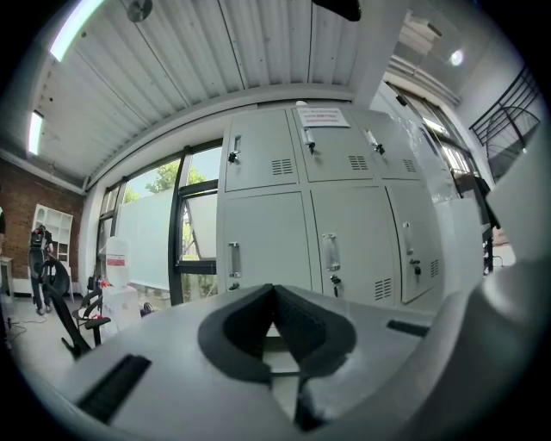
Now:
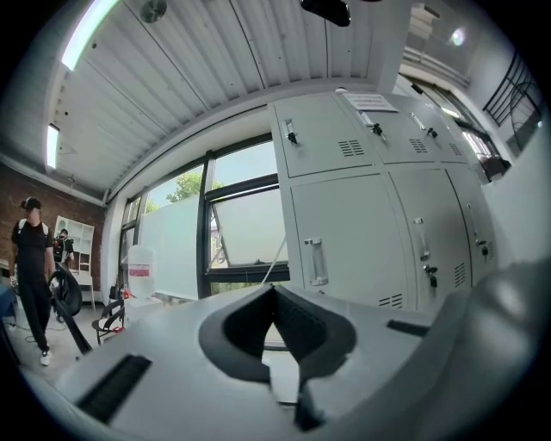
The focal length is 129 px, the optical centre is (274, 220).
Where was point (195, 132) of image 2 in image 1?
[175, 127]
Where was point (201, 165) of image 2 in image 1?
[178, 160]
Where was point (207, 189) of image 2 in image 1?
[181, 185]
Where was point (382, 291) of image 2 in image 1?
hidden
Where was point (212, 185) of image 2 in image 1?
[187, 180]
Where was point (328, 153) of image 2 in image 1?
[260, 172]
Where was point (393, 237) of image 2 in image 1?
[300, 247]
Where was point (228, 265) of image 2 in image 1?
[198, 258]
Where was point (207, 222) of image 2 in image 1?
[179, 216]
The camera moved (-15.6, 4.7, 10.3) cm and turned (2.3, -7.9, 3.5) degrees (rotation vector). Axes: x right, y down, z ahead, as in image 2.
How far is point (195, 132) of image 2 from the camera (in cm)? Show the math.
Match in image 1: (175, 127)
Lens distortion: too large to triangulate
Depth ~ 125.0 cm
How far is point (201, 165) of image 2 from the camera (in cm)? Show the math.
Match in image 1: (178, 160)
Lens distortion: too large to triangulate
Depth ~ 156.4 cm
